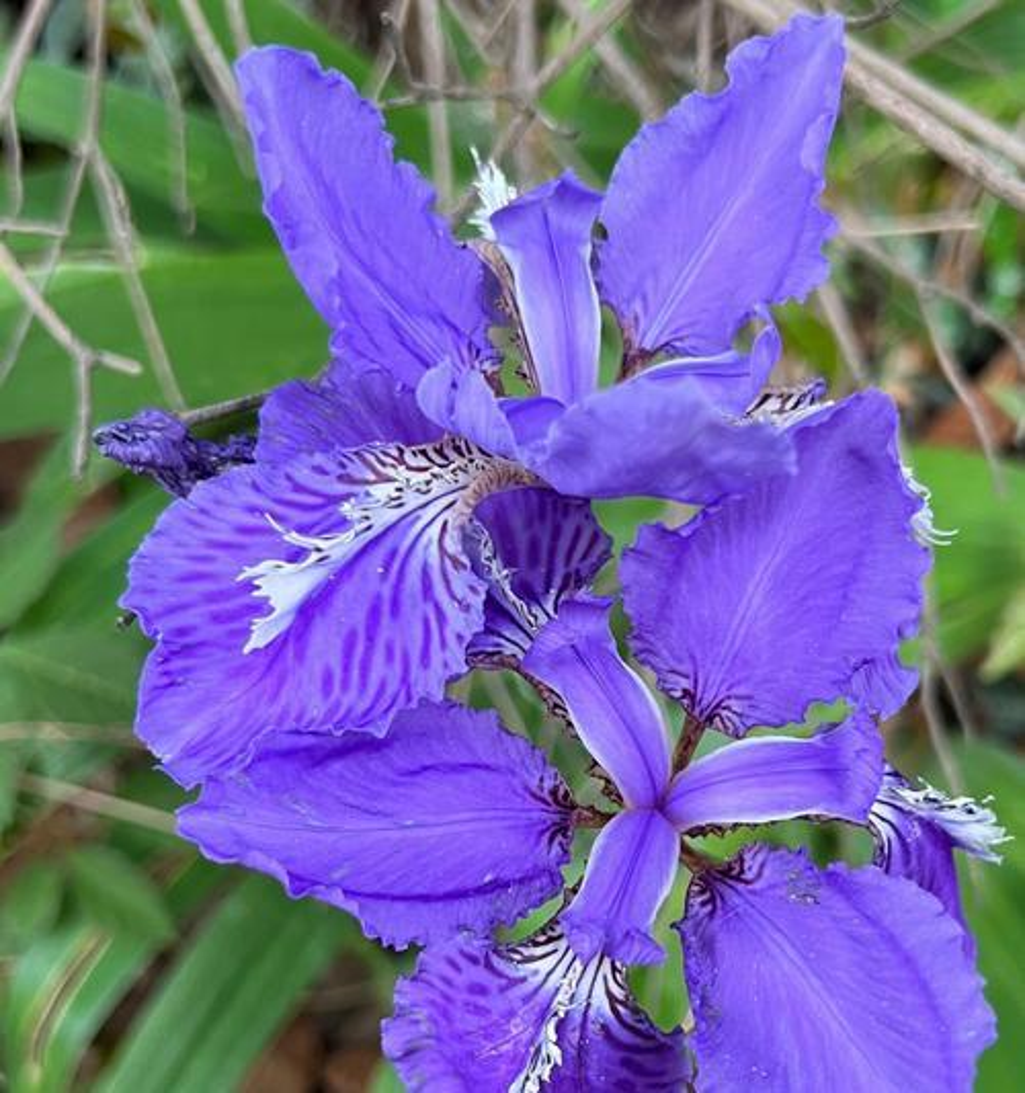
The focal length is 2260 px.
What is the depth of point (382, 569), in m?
0.287
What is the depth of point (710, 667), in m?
0.300
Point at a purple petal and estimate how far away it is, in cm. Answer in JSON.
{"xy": [396, 823], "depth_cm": 28.6}
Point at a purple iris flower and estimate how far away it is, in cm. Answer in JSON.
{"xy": [753, 909], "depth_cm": 29.5}
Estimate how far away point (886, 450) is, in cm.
27.1
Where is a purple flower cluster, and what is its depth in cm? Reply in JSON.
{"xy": [503, 583], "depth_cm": 29.9}
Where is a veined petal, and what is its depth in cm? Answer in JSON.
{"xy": [308, 599], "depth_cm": 28.0}
